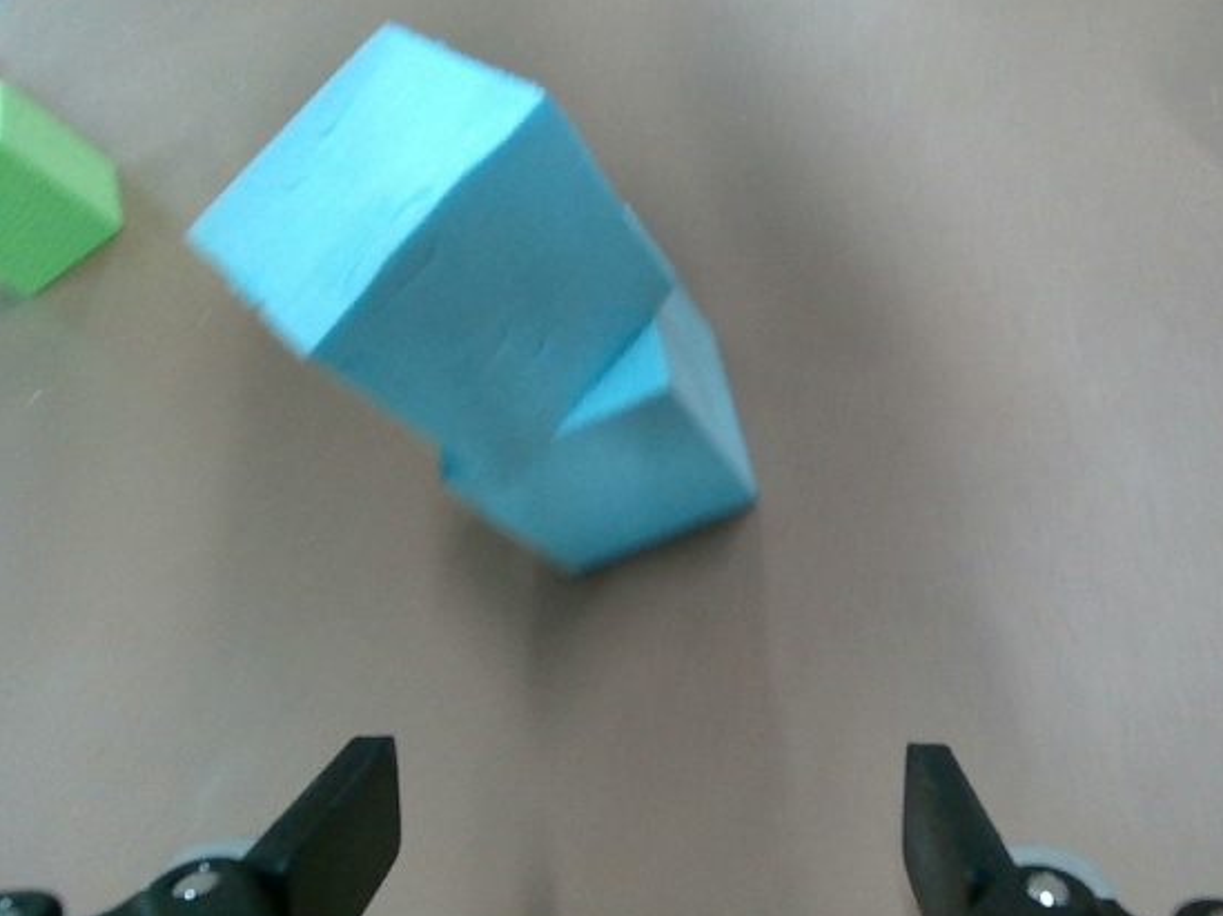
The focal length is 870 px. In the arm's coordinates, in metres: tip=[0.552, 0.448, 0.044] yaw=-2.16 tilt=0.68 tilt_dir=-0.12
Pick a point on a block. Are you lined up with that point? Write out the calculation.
Block: at (59, 197)
Spot straight below the gripper: (749, 788)
Gap right in the image ≈ -0.323 m
Gap up in the image ≈ 0.273 m
Image right, in the arm's axes = (cos(yaw), sin(yaw)) = (cos(-2.16), sin(-2.16)) = (-0.556, -0.831)
Image up, in the arm's axes = (-sin(yaw), cos(yaw)) = (0.831, -0.556)
Move = gap right × image right + gap up × image up = -0.323 × (-0.556, -0.831) + 0.273 × (0.831, -0.556) = (0.406, 0.117) m
New position = tip + move = (0.552, 0.448) + (0.406, 0.117) = (0.958, 0.565) m
Distance to move = √(0.406² + 0.117²) = 0.423 m
Lined up (within 0.02 m)? 0.423 ≥ 0.02, so no
